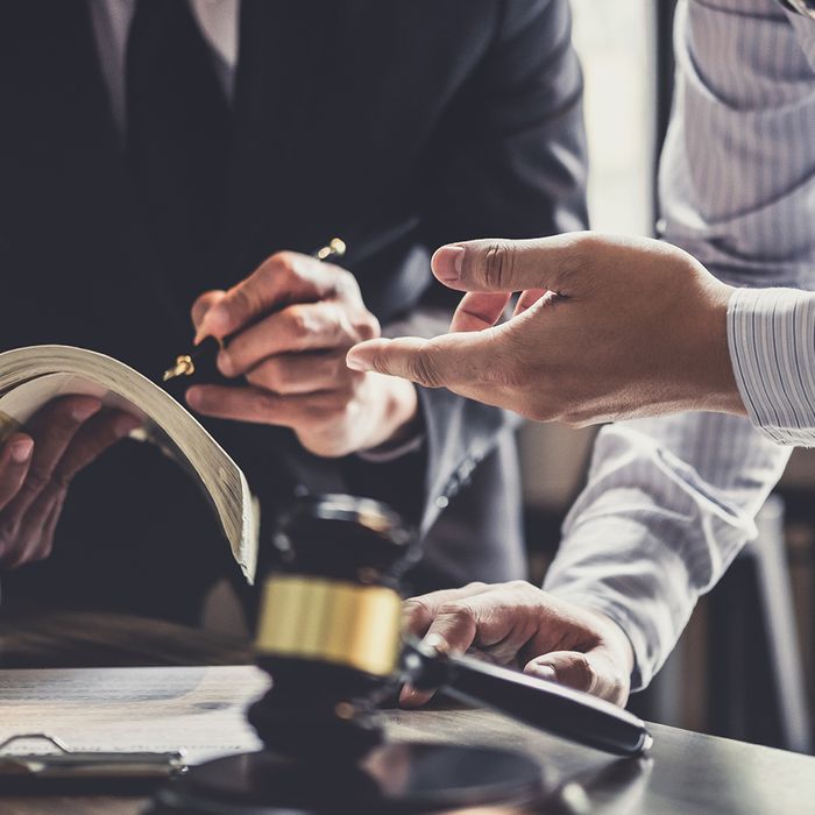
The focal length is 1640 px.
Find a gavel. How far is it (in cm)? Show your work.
Location: (363, 670)
Edges: (255, 642), (636, 753)
Span in the image = sqrt((636 - 255)^2 + (753 - 642)^2) = 397 px
Actual span ≈ 13.9 cm
Distance from the camera = focal length * actual span / span in the image = 1640 * 13.9 / 397 = 57.4 cm
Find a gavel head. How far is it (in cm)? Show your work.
Location: (331, 625)
Edges: (310, 758), (349, 497)
Span in the image = sqrt((349 - 310)^2 + (758 - 497)^2) = 264 px
Actual span ≈ 9.2 cm
Distance from the camera = focal length * actual span / span in the image = 1640 * 9.2 / 264 = 57.2 cm
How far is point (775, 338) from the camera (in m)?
0.764
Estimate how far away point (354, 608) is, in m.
0.567
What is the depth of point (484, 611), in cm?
75.8
